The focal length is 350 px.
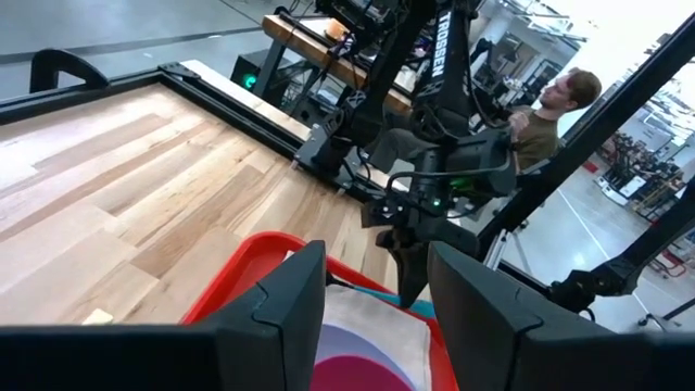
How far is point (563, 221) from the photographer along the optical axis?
13.918 feet

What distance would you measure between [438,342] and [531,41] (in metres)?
4.980

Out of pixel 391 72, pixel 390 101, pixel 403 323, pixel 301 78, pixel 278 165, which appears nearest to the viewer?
pixel 403 323

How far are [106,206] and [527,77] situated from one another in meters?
5.109

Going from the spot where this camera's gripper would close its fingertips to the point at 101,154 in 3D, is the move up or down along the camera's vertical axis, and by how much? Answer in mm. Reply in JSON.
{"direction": "up", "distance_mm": 79}

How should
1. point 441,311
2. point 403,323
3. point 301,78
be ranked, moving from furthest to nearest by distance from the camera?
point 301,78
point 403,323
point 441,311

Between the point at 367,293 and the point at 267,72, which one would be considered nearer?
the point at 367,293

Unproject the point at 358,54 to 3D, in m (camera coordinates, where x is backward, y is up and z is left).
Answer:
(-1.850, 0.757, -0.048)

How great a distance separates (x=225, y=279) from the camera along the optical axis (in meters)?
0.405

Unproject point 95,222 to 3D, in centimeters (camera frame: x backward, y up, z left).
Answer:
(-39.8, -2.7, 29.1)

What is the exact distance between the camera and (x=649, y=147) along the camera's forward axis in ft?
14.752

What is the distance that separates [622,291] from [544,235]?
333.2cm

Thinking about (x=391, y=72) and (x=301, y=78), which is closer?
(x=391, y=72)

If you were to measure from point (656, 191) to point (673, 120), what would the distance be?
0.916m

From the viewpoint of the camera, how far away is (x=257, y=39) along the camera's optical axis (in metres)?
4.304

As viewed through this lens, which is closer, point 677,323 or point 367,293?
point 367,293

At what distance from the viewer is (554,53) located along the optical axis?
434.3 centimetres

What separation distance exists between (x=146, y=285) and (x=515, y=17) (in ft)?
17.121

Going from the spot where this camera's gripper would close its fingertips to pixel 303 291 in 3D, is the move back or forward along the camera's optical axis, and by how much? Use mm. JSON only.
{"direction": "back", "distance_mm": 32}

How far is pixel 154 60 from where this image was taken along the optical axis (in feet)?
8.819

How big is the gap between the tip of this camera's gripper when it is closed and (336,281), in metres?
0.403

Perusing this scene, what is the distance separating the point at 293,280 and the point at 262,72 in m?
1.892

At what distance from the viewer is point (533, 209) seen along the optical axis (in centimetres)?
66.3

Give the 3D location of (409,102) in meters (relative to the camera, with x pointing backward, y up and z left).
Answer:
(-1.703, 0.464, -0.291)

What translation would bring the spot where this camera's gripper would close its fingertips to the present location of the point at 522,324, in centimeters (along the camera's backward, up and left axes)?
(4.9, -0.3, -2.0)

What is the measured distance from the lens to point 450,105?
0.475m

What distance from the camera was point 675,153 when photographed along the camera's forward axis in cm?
439.6
